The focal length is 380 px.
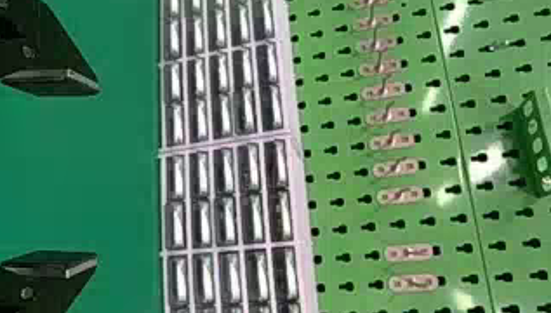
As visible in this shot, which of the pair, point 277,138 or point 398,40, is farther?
point 398,40

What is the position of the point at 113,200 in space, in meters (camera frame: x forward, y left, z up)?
(0.498, 0.221, -0.061)

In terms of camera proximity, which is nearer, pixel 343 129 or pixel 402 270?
pixel 402 270

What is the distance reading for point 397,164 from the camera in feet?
2.25

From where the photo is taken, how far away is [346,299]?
0.65 metres

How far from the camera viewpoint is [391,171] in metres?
0.68

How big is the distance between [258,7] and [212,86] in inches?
6.10

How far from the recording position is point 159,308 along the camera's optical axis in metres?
0.55

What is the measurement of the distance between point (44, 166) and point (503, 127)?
0.70m

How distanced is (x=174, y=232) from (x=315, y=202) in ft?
0.87

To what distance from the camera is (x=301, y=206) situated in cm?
62.5

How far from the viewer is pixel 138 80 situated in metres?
0.60

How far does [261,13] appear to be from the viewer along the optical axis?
2.125 feet

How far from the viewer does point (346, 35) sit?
769 millimetres

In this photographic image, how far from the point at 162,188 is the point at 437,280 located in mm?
477

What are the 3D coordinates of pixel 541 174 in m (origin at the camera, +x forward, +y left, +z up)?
(0.596, -0.411, -0.029)

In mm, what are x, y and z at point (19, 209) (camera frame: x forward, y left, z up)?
(365, 260, -54)

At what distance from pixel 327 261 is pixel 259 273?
0.575 feet

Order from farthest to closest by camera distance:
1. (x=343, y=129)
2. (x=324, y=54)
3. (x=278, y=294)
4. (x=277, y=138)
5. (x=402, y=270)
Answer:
(x=324, y=54), (x=343, y=129), (x=402, y=270), (x=277, y=138), (x=278, y=294)

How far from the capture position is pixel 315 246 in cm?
67.9

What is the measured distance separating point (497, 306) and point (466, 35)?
47.7 cm

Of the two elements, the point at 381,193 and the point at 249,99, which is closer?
the point at 249,99

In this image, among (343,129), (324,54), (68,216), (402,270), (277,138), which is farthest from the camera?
(324,54)
